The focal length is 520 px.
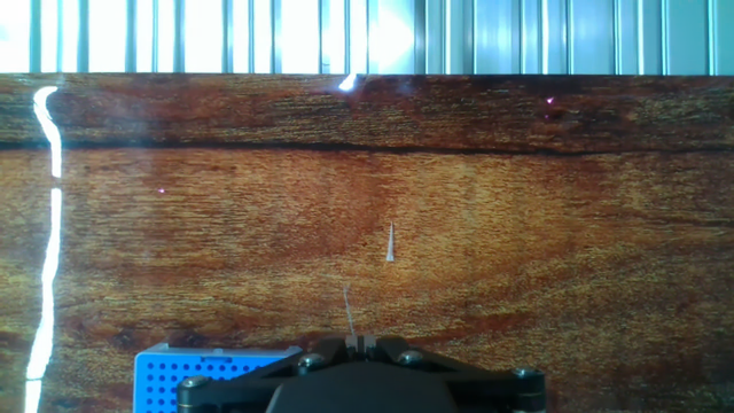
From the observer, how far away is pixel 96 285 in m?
0.43

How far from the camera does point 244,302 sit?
1.403 feet

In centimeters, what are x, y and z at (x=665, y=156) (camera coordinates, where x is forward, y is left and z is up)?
(42.9, -24.3, 3.7)

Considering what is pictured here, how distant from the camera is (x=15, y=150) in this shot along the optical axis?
1.408 ft

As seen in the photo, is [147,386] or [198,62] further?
[198,62]

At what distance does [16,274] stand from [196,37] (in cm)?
24.5

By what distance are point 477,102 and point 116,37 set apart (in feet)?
1.00

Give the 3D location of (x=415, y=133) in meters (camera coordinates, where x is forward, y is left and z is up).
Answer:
(0.430, -0.038, 0.057)

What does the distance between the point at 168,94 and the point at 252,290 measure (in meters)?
0.18

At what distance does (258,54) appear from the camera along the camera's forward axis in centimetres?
43.3

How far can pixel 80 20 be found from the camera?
433 mm

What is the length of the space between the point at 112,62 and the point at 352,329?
297 mm

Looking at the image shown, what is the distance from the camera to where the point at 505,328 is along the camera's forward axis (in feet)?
1.40

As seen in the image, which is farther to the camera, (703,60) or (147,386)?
(703,60)

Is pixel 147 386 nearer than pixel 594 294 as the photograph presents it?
Yes

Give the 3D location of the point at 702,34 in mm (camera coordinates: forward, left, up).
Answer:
(433, -277, 139)

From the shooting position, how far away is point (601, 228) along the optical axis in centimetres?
42.8

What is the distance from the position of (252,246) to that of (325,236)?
60mm

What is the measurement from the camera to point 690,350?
42.6 cm

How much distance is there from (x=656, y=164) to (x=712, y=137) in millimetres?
52

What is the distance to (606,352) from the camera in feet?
1.40
